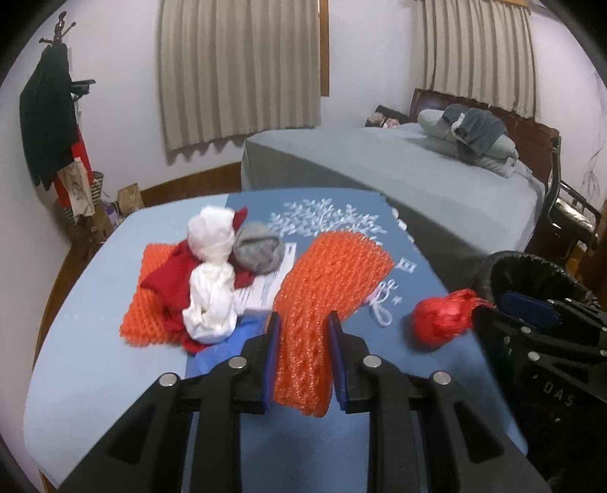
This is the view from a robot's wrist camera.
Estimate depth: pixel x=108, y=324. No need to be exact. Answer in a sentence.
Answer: Pixel x=108, y=324 has a depth from the camera of 206mm.
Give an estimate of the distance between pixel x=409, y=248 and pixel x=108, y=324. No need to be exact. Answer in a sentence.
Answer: The actual distance between pixel x=409, y=248 and pixel x=108, y=324 is close to 431mm.
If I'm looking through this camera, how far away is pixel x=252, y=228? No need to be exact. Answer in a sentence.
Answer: Pixel x=252, y=228 has a depth from the camera of 213mm.
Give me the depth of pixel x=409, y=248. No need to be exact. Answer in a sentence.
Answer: In this image, the depth of pixel x=409, y=248 is roughly 325mm.
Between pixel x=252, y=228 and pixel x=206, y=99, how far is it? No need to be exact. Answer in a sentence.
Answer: A string stretched from pixel x=206, y=99 to pixel x=252, y=228 would measure 1981mm.
